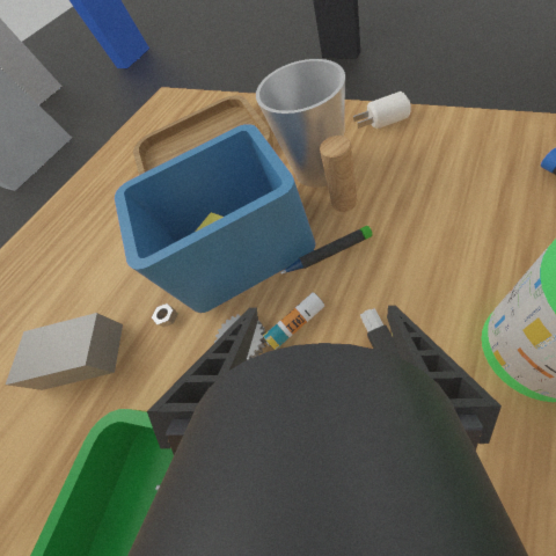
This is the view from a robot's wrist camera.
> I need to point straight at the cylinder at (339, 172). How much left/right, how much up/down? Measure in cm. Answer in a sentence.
The gripper is lined up with the cylinder at (339, 172) once it moves 1.5 cm to the right and 6.4 cm up.
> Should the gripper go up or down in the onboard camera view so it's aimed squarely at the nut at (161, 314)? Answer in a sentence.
In the camera picture, the jaws need to travel toward the nut at (161, 314) by going down.
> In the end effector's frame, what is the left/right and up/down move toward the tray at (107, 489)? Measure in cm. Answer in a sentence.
Aligning the claw with the tray at (107, 489) in the end effector's frame takes 13.9 cm to the left and 11.7 cm down.
